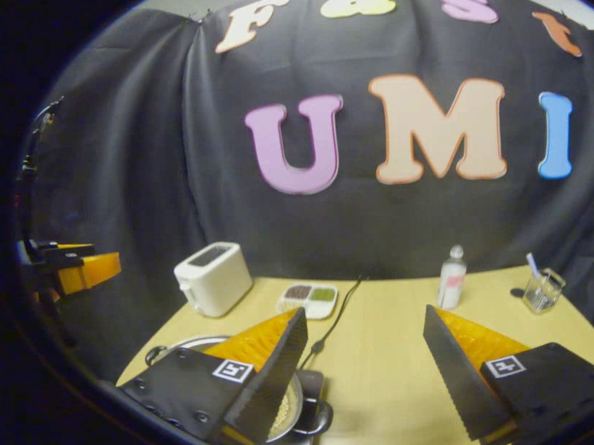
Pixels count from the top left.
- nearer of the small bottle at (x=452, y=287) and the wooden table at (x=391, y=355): wooden table
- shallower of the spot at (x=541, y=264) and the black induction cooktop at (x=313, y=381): black induction cooktop at (x=313, y=381)
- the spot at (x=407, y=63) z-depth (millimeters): 417
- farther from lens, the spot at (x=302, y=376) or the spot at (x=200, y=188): spot at (x=200, y=188)
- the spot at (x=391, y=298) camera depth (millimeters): 564
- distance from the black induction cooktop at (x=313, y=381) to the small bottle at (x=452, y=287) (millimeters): 396
